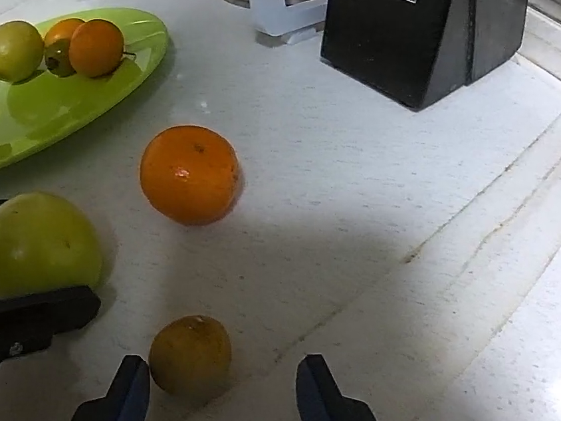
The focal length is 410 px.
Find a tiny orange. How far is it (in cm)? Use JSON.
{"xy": [189, 167], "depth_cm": 15.3}
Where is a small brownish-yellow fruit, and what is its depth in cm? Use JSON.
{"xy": [192, 348], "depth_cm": 12.0}
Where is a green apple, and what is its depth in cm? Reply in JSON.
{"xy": [37, 243], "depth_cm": 13.2}
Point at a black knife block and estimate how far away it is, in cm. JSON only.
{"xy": [421, 17], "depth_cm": 16.9}
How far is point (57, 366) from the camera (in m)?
0.14
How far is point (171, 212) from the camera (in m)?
0.16
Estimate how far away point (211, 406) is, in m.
0.13
